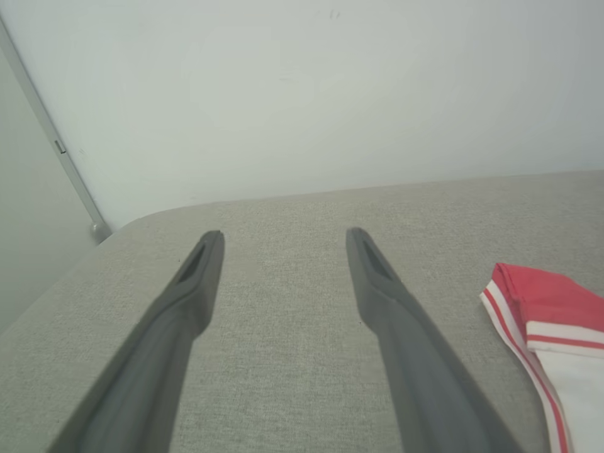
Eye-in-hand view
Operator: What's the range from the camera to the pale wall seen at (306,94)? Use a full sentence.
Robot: Looking through the camera, the pale wall seen at (306,94) is about 59.6 cm away.
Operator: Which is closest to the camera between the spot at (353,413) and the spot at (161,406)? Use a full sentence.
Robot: Between the spot at (353,413) and the spot at (161,406), the one that comes first in depth is the spot at (161,406).
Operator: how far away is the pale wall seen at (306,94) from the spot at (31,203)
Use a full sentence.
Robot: The distance separating the spot at (31,203) and the pale wall seen at (306,94) is roughly 65.1 cm.
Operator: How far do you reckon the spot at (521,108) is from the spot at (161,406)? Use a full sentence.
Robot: Measured in 3D, the distance from the spot at (521,108) to the spot at (161,406) is 70.7 cm.
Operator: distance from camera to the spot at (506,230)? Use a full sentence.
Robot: The distance from the camera to the spot at (506,230) is 32.0 cm.
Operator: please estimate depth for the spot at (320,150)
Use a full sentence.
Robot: From where the picture was taken, the spot at (320,150) is about 65.2 cm away.
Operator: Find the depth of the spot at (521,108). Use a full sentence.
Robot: The camera is separated from the spot at (521,108) by 55.4 cm.
